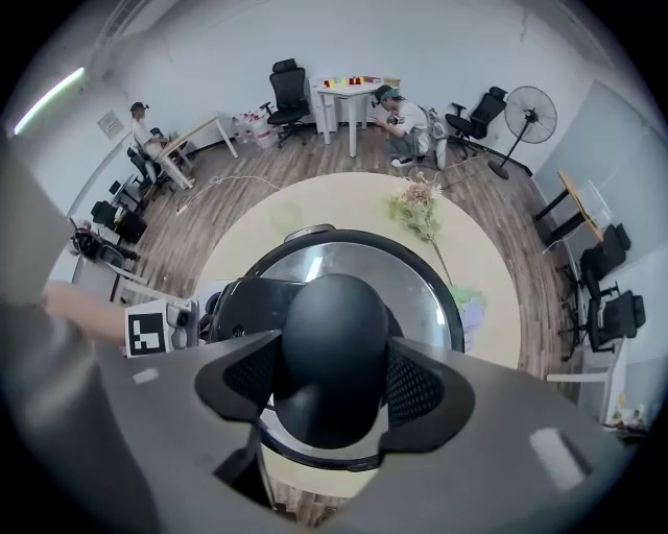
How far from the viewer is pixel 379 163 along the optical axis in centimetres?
171.0

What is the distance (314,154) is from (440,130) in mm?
1559

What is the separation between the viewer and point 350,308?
2.63 inches

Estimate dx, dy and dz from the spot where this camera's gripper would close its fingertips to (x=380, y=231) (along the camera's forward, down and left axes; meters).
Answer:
(0.334, -0.140, -0.145)

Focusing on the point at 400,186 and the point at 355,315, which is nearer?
the point at 355,315

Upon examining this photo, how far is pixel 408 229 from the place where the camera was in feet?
1.42

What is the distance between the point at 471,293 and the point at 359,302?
0.37m

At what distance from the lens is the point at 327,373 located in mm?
63

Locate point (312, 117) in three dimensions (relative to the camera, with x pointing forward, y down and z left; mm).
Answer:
(2094, -2423, 335)

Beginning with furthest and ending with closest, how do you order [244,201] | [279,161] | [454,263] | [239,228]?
[279,161], [244,201], [239,228], [454,263]

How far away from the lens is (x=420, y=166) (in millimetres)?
1626

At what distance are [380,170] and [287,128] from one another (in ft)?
6.56

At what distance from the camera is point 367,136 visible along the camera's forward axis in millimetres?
2025

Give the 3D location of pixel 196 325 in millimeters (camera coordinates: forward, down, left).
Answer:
(167, 89, 186)

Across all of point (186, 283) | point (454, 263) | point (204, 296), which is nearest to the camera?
point (204, 296)

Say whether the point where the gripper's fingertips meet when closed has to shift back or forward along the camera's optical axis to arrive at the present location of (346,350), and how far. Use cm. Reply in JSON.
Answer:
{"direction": "back", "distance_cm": 4.4}

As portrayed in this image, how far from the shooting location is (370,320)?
6.7cm

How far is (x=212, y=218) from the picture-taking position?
5.327 ft

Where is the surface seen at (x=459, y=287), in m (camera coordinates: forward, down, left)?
(0.347, 0.070, -0.336)

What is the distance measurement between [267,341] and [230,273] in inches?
17.91

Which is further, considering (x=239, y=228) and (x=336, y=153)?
(x=336, y=153)

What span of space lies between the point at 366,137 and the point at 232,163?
7.280 ft

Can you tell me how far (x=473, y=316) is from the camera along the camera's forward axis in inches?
9.17

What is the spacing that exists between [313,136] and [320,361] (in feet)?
9.79

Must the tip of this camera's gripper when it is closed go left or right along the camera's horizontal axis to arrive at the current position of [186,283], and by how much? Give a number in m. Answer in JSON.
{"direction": "left", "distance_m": 1.541}

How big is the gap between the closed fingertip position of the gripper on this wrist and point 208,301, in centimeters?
19.3

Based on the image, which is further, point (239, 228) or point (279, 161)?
point (279, 161)
